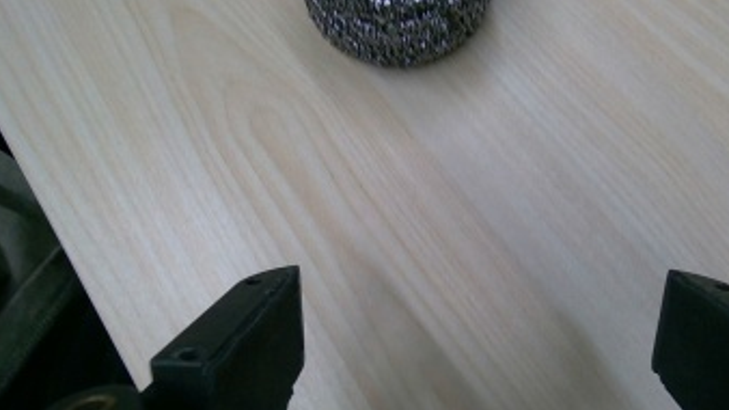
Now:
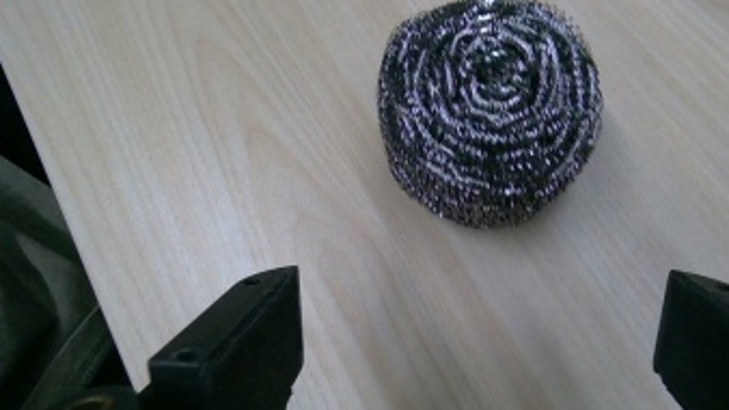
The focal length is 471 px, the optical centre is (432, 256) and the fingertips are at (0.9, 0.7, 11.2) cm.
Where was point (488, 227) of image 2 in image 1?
[412, 68]
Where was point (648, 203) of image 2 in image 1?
[568, 34]
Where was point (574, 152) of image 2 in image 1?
out of view
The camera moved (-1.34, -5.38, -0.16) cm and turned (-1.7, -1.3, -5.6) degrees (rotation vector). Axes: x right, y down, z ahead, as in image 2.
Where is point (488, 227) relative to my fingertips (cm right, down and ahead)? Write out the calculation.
Match in image 1: (412, 68)
Lens distortion: small
With the camera's turn undone = (412, 68) rotated by (1.7, 1.3, 5.6) degrees = (442, 51)
Shift in y = 51 - 227 = -176 px
Pixels from centre = 51 - 256 = -205 px
Depth = (focal length * move down - pixels from centre * move ahead) / shift = (471 * (-5.38) - (-205) * (-0.16)) / (-176) = (-2533.98 - 32.8) / (-176) = -2566.78 / (-176) = 14.6 cm
Right of the camera = (x - centre x) * depth / focal length = (488 - 432) * 14.6 / 471 = 1.7 cm
Down from the camera = (y - centre y) * depth / focal length = (227 - 256) * 14.6 / 471 = -0.9 cm
Offset = (right, down, depth) - fingertips = (1.7, -0.9, 14.6) - (0.9, 0.7, 11.2) = (0.8, -1.6, 3.4) cm
Is that point where the fingertips would close? no
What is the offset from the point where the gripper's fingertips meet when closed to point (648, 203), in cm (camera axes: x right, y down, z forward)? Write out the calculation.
Match in image 1: (568, 34)
Lens distortion: small
With the camera's turn undone = (568, 34) rotated by (1.7, 1.3, 5.6) degrees = (604, 30)
Shift in y = 30 - 203 = -173 px
Pixels from centre = 30 - 256 = -226 px
Depth = (focal length * move down - pixels from centre * move ahead) / shift = (471 * (-5.38) - (-226) * (-0.16)) / (-173) = (-2533.98 - 36.16) / (-173) = -2570.14 / (-173) = 14.9 cm
Right of the camera = (x - centre x) * depth / focal length = (648 - 432) * 14.9 / 471 = 6.8 cm
Down from the camera = (y - centre y) * depth / focal length = (203 - 256) * 14.9 / 471 = -1.7 cm
Offset = (right, down, depth) - fingertips = (6.8, -1.7, 14.9) - (0.9, 0.7, 11.2) = (5.9, -2.4, 3.7) cm
Is that point where the fingertips would close? no
